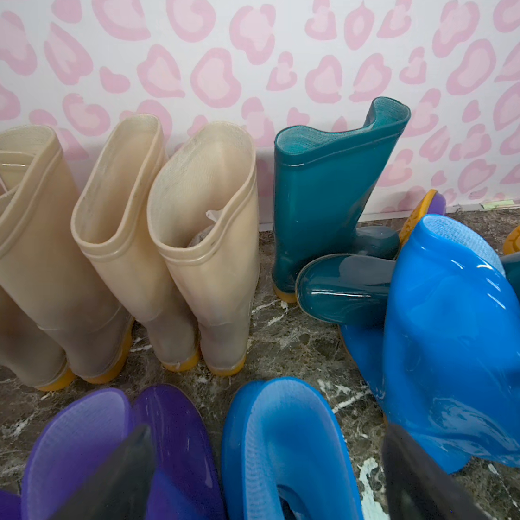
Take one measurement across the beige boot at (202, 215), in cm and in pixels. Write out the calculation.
Real size ≈ 25.1 cm
Opposite edges: (201, 129), (205, 360)
Apparent size = √((205 - 201)² + (360 - 129)²) = 231 px
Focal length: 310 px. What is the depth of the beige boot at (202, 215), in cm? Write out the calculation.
Distance = focal length · real size / apparent size = 310 · 25.1 / 231 = 33.7 cm
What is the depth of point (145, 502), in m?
0.088
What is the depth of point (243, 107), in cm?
46.9
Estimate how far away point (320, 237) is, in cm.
40.1
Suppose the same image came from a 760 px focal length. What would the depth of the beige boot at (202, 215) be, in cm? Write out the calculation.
Distance = focal length · real size / apparent size = 760 · 25.1 / 231 = 82.6 cm
